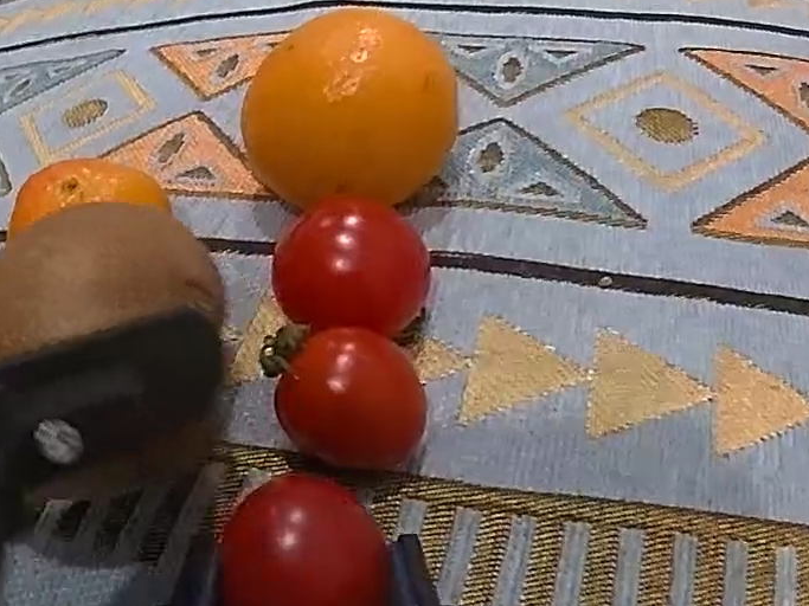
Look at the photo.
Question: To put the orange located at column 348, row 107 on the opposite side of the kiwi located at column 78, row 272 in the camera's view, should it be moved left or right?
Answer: left

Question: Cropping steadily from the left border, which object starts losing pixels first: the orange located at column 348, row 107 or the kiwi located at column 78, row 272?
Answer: the kiwi

